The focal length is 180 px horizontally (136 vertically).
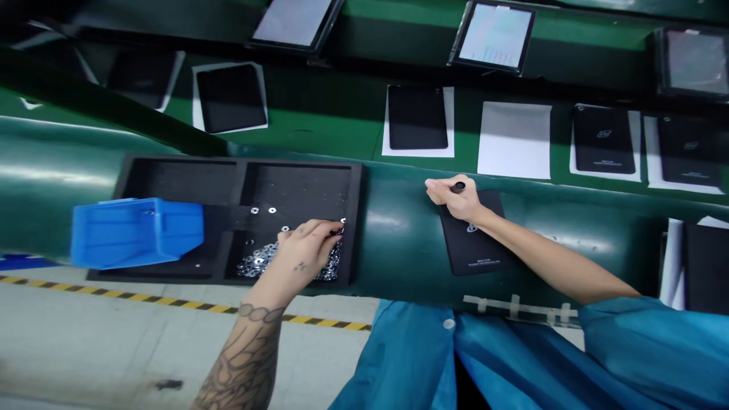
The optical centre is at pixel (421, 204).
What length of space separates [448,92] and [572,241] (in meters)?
0.503

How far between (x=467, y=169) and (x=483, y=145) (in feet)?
0.282

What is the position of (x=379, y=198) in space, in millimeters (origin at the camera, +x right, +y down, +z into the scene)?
(-84, -15, 357)

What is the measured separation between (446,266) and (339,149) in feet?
1.239

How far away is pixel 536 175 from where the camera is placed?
37.5 cm

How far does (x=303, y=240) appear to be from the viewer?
25.9cm

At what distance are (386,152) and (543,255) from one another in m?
0.373

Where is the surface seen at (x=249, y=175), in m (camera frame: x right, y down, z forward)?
(-0.334, -0.073, 0.346)

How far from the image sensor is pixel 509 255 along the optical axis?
1.142 ft

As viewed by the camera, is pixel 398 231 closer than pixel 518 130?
Yes

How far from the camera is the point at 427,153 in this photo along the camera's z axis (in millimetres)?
378

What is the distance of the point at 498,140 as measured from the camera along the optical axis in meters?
0.390

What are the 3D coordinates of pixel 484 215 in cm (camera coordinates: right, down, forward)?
(10.1, 2.4, 28.5)

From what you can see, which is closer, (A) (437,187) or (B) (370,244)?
(A) (437,187)

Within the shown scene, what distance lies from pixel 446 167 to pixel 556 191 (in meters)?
0.236

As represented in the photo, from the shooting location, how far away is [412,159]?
0.376 m

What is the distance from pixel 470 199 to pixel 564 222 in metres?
0.252

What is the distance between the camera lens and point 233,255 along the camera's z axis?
32.9 centimetres

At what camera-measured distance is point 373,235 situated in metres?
0.350

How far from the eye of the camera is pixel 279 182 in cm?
35.3
